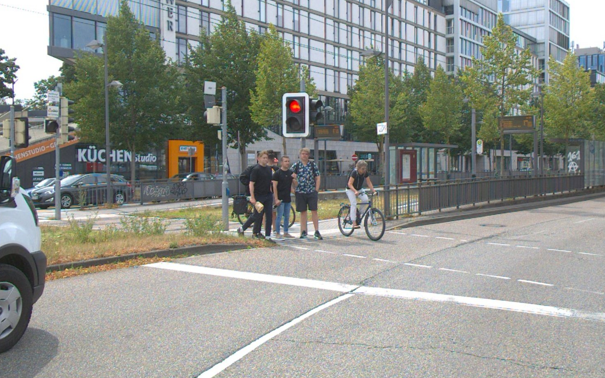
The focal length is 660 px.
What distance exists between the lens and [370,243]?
13657 mm

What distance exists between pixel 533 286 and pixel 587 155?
31065 mm

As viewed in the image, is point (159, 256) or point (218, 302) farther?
point (159, 256)

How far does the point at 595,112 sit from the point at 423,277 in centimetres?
3761

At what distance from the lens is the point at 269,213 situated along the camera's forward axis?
44.2ft

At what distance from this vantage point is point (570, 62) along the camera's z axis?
34.4 metres

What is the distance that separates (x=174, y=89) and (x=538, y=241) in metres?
31.0

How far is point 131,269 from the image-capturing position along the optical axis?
9.52m

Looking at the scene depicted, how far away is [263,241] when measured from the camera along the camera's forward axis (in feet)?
42.5

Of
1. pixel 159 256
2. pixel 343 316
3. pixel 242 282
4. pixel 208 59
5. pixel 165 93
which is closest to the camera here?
pixel 343 316

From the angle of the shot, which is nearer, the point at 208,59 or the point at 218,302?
the point at 218,302

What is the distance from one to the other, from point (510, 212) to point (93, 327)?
65.0ft

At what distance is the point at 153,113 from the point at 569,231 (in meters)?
28.1

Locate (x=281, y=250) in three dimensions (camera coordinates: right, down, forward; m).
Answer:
(-0.39, 1.07, 12.16)

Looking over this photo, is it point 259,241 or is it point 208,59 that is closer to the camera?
point 259,241

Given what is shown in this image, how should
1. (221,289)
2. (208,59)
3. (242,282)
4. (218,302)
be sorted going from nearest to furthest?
1. (218,302)
2. (221,289)
3. (242,282)
4. (208,59)

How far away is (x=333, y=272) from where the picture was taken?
971 centimetres

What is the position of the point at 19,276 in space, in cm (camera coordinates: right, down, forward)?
(-233, 69, 557)

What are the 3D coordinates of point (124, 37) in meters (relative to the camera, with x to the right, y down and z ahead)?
(-10.60, -8.62, 39.87)

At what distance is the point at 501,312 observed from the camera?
724 cm

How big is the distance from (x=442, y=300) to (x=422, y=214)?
479 inches

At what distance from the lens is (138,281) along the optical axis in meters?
8.59

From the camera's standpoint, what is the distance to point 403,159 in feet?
146
